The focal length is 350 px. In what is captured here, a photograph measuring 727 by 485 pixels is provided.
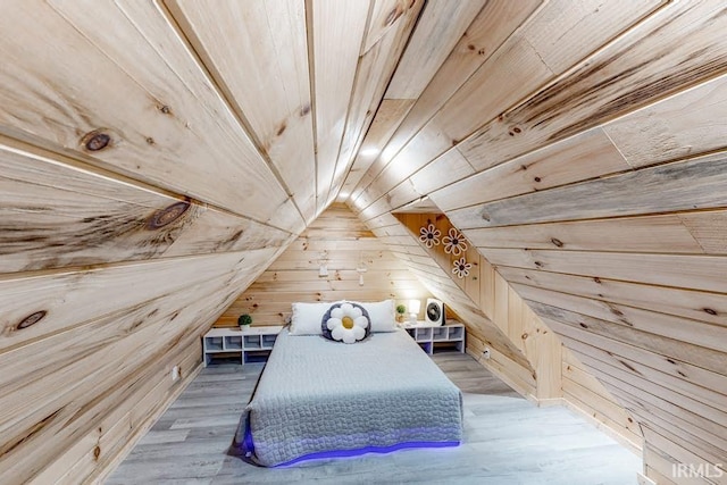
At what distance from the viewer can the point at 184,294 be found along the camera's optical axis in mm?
1147

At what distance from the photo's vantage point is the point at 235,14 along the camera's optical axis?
0.34 metres

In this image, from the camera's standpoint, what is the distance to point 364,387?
2.51 meters

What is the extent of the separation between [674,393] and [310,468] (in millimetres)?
2012

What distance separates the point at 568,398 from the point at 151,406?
11.2ft

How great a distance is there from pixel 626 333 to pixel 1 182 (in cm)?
171

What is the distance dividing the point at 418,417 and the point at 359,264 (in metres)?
2.28

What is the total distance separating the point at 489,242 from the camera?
5.28ft

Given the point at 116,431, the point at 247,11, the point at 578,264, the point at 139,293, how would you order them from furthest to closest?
the point at 116,431, the point at 578,264, the point at 139,293, the point at 247,11

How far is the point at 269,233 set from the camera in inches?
61.4

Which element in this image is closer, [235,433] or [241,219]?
[241,219]

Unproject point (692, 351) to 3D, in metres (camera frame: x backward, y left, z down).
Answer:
(-1.11, -1.03, 0.34)

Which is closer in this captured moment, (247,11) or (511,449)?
(247,11)

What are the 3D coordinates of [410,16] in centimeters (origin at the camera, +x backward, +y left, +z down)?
(-63, -8, -41)

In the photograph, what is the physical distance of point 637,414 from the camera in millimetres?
1894

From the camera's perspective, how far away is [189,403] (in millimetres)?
3105

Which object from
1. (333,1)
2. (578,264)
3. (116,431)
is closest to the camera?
(333,1)

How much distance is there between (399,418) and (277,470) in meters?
0.86

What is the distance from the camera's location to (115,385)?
4.75ft

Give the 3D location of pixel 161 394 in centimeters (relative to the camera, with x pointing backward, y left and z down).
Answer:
(-295, 169, 127)

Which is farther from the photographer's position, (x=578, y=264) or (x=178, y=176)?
(x=578, y=264)

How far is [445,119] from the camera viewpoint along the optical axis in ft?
3.39

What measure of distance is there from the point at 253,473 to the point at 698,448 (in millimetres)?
2363
